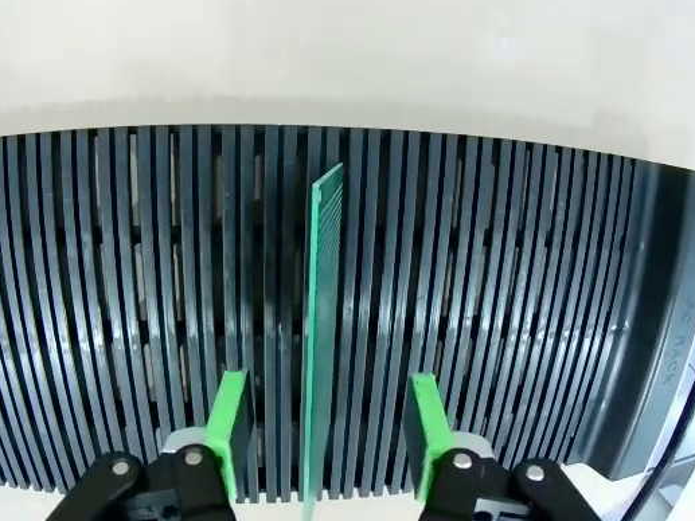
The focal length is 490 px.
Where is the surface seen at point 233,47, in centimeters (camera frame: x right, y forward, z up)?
(-4.6, 17.9, 8.7)

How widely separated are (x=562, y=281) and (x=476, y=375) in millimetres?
60

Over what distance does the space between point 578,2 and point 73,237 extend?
0.842ft

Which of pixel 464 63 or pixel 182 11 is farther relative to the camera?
pixel 464 63

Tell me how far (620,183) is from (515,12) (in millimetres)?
94

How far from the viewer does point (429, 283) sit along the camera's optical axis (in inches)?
7.98

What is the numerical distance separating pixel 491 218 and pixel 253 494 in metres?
0.173

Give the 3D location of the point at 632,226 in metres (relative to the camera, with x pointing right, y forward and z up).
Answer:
(0.142, 0.211, 0.017)

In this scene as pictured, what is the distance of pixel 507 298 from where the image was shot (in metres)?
0.210

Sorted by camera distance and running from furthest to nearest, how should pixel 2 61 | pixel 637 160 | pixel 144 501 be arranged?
pixel 637 160 → pixel 2 61 → pixel 144 501

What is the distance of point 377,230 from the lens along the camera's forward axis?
0.194m

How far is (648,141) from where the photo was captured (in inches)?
8.92

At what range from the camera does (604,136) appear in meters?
0.220

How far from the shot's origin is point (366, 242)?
0.190m

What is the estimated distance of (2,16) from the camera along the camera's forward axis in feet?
0.502

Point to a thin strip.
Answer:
(324, 333)

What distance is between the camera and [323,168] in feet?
0.600

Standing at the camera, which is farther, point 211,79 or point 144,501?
point 211,79
